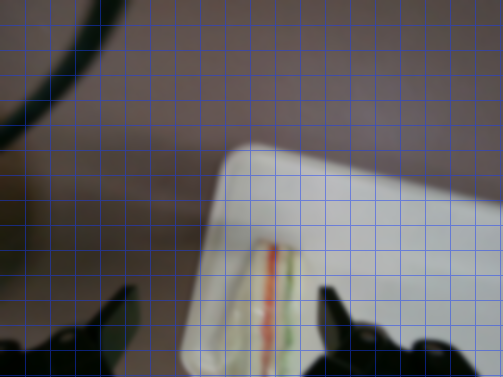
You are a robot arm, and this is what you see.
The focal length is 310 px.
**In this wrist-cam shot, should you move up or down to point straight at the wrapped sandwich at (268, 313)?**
Camera frame says down.

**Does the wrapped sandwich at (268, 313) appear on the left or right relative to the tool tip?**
Easy: right.

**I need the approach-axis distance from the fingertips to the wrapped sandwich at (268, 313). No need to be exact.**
That'd be 137 millimeters.

